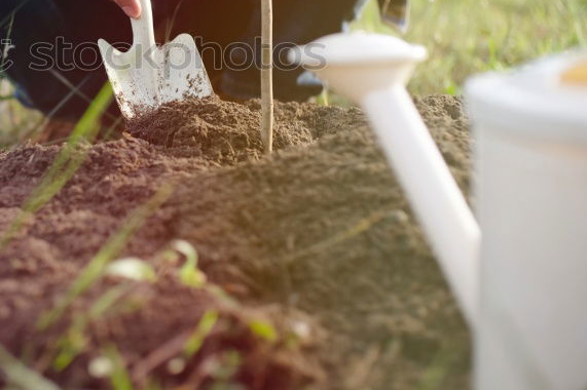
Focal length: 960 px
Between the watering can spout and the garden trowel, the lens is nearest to the watering can spout.
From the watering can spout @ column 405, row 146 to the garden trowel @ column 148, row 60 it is 0.38m.
